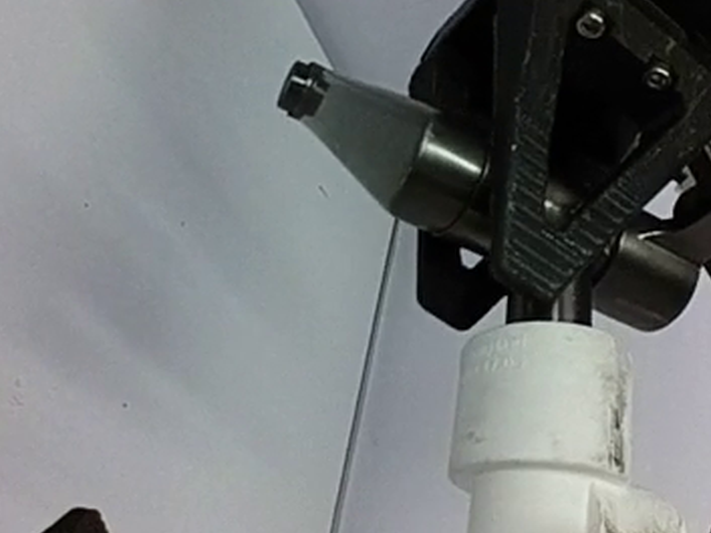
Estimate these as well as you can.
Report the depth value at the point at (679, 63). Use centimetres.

14.6 cm

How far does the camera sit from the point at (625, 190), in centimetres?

14.5 cm

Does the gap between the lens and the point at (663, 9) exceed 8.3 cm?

yes

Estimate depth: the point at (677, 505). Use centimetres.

67.4 cm

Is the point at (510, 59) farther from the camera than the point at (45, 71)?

no

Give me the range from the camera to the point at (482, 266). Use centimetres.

16.2 cm

